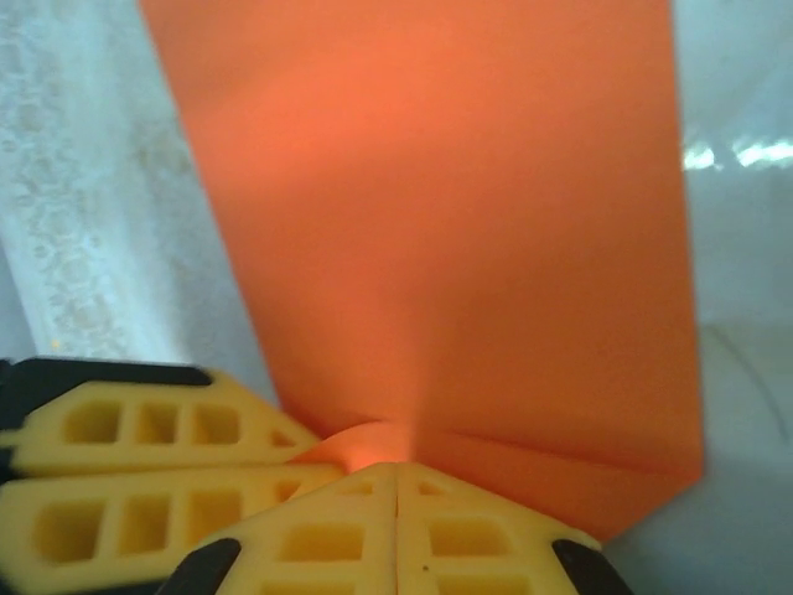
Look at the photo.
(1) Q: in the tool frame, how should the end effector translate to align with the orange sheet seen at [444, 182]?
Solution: 0.6cm right, 5.7cm up
